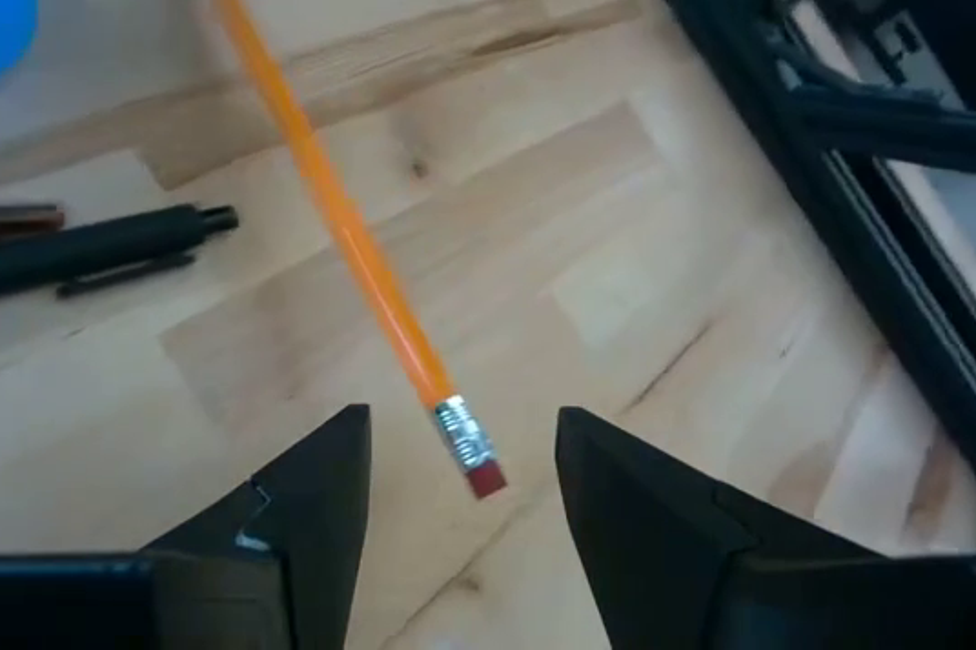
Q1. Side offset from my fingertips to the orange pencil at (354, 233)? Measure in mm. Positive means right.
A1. -26

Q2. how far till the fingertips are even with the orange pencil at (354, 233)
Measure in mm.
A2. 68

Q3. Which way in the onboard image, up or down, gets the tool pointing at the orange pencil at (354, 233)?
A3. up

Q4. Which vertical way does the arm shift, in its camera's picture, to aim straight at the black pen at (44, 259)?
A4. up

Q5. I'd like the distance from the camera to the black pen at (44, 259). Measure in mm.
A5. 122

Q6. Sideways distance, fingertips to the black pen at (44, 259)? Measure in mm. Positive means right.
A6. -86

